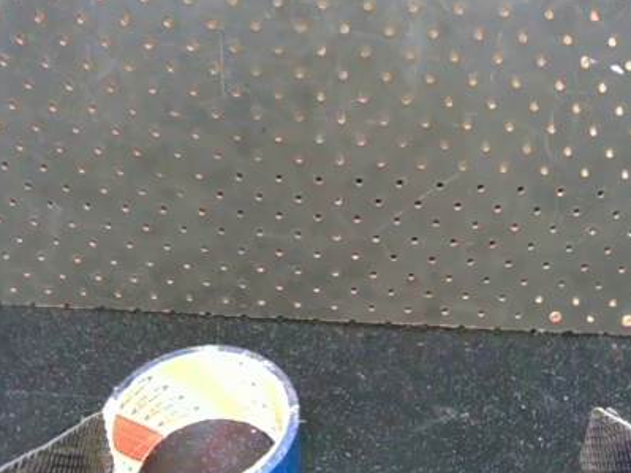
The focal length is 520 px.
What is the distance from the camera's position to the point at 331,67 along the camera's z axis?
1.015ft

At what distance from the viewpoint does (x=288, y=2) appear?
0.300 metres

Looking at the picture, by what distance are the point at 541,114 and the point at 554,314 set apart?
0.138 meters

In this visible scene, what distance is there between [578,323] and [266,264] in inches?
8.73

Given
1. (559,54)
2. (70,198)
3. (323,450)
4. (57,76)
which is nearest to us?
(323,450)

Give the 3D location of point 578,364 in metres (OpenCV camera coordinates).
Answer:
(0.173, 0.085, 0.327)

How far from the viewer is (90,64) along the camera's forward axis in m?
0.323

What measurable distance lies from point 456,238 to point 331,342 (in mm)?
109

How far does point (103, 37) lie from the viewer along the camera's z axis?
31.7cm

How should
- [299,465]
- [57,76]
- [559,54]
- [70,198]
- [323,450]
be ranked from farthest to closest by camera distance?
[70,198] > [57,76] > [559,54] > [323,450] > [299,465]

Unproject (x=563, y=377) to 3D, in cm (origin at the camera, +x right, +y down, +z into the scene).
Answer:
(15.9, 9.0, 31.7)

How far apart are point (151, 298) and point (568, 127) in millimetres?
300

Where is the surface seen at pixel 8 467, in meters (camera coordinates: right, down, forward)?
(-0.044, 0.033, 0.075)

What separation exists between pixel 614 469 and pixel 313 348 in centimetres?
26.8

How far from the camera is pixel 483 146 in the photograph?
12.43 inches

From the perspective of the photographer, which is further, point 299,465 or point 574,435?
point 574,435

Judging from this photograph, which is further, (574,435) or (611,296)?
(611,296)

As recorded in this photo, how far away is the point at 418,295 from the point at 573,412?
120 mm

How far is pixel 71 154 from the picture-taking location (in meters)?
0.344

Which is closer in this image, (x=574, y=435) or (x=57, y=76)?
(x=574, y=435)

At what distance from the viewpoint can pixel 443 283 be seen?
1.146 feet

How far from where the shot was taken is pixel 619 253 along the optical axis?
0.331 m

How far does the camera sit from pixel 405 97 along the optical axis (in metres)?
0.310
